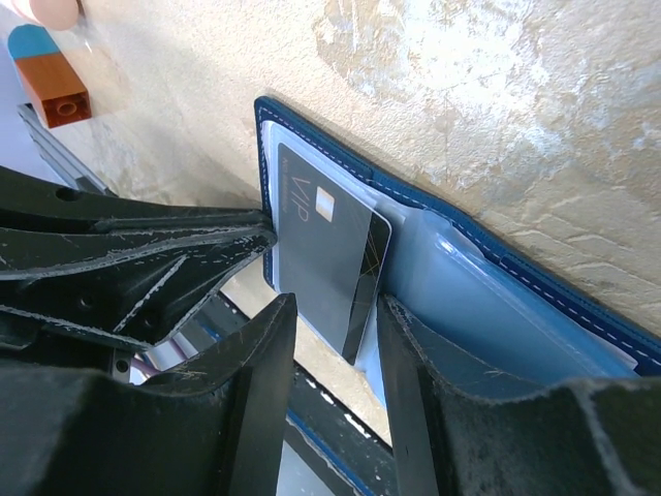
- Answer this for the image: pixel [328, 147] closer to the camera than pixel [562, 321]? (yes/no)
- No
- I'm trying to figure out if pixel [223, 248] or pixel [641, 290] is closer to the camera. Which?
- Looks like pixel [641, 290].
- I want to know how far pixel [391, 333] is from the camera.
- Roughly 11.1 cm.
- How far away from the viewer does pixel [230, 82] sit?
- Roughly 15.9 cm.
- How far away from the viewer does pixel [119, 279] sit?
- Maybe 16.7 cm.
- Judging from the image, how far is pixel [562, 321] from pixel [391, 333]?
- Straight line: 4.2 cm.
